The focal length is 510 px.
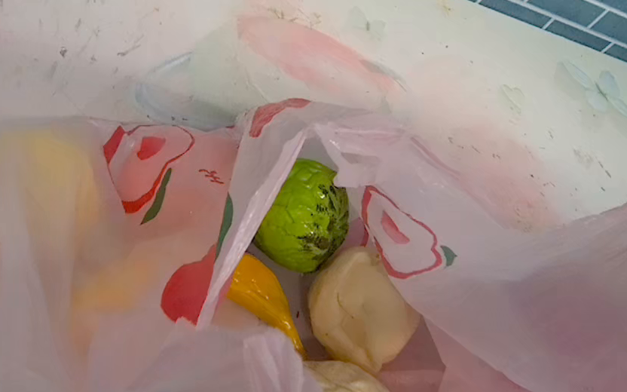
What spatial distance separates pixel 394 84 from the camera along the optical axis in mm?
514

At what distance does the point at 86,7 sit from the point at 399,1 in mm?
358

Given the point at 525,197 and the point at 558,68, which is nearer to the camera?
the point at 525,197

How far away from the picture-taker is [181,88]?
1.288ft

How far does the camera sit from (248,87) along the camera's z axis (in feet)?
1.392

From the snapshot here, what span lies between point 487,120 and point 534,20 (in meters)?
0.301

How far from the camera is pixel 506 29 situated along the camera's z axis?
67.5 cm

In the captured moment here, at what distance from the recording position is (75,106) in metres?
0.347

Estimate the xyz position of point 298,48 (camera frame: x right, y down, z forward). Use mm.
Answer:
(-15, -131, 475)

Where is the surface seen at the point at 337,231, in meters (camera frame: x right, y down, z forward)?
(0.013, 0.018, 0.283)

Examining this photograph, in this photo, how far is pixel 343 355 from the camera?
0.273 metres

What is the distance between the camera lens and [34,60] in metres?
0.350

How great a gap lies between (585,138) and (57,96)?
22.85 inches

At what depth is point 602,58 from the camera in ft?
2.485

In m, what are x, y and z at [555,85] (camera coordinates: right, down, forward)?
(0.312, -0.134, 0.657)

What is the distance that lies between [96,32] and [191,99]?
89 millimetres

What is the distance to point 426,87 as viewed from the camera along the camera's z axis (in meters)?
0.533

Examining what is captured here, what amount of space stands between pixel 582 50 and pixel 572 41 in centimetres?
2.0

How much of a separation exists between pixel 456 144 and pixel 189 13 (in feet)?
0.926
